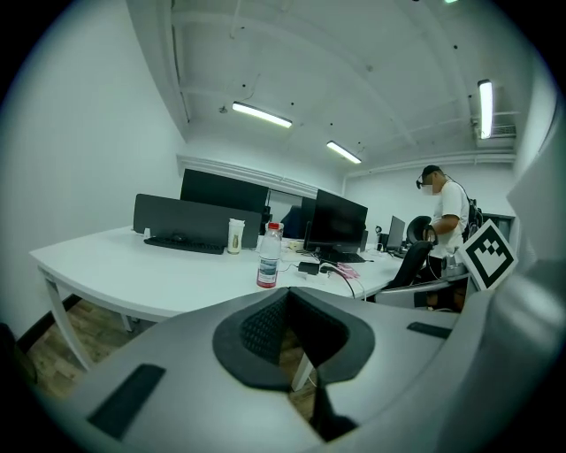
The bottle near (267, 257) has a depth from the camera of 0.36 metres.
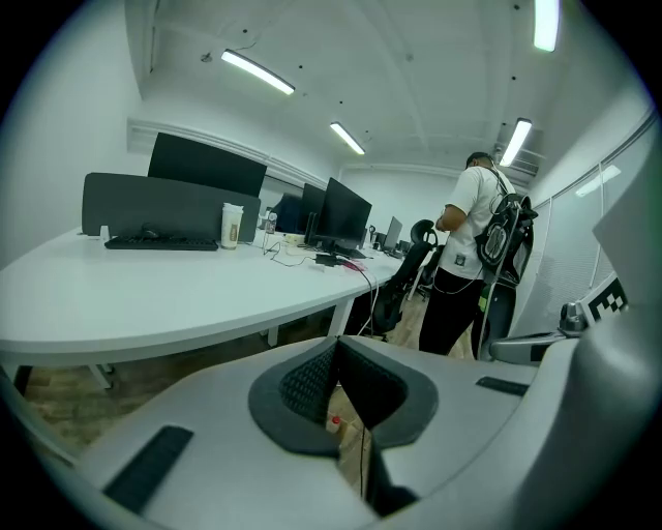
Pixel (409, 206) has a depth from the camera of 3.54 metres.
